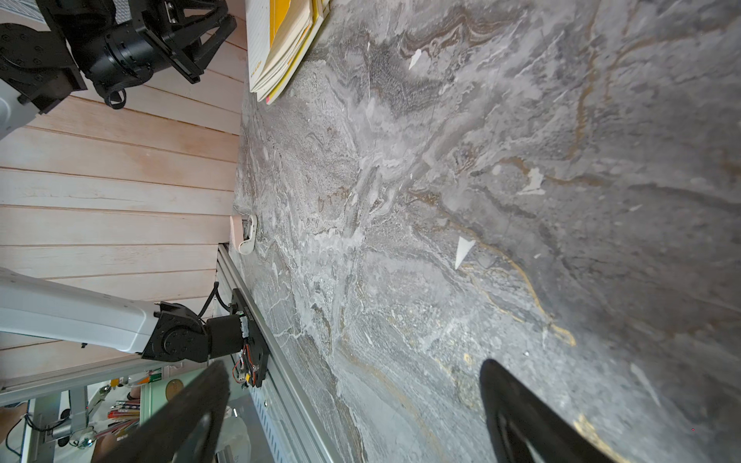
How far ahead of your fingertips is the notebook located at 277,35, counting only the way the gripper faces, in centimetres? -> 30.7 centimetres
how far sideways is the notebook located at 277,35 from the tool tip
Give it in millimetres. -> Left: 96 millimetres
